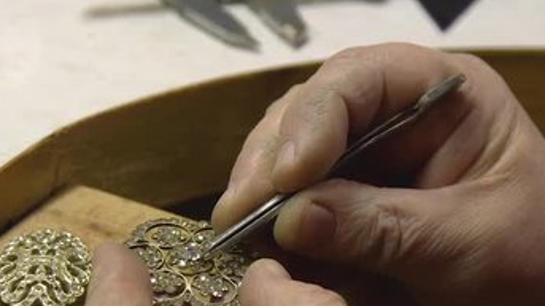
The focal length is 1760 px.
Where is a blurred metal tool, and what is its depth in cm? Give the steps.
Position in the image: (337, 167)
Opposite edges: (204, 252), (464, 78)
Apparent size = sqrt((464 - 204)**2 + (252 - 78)**2) = 313 px
Real size ~ 11.2 cm
Distance = focal length * real size / apparent size = 1760 * 11.2 / 313 = 63.0 cm
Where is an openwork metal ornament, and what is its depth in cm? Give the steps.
Position in the image: (189, 265)
Opposite edges: (135, 229), (239, 303)
Apparent size = sqrt((239 - 135)**2 + (303 - 229)**2) = 128 px
Real size ~ 4.6 cm
Distance = focal length * real size / apparent size = 1760 * 4.6 / 128 = 63.2 cm
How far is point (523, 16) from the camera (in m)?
0.847
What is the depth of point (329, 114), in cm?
62.0
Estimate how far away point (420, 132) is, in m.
0.661
